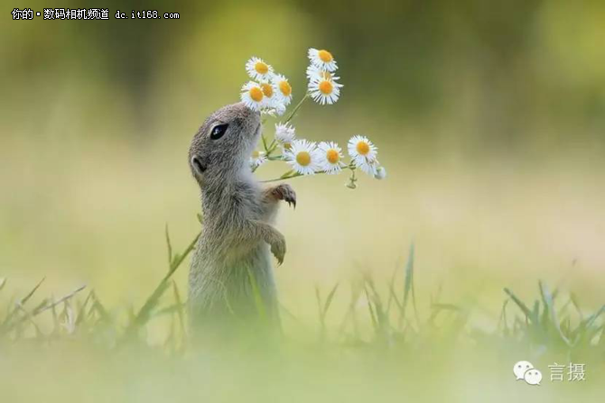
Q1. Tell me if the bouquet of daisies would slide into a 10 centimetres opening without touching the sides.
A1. Yep.

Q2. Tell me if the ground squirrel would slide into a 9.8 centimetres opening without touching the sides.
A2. Yep.

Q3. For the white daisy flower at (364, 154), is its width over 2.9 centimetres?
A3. Nope.

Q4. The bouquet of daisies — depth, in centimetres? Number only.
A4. 99.7

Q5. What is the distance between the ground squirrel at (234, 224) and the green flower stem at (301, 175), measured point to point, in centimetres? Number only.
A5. 6.5

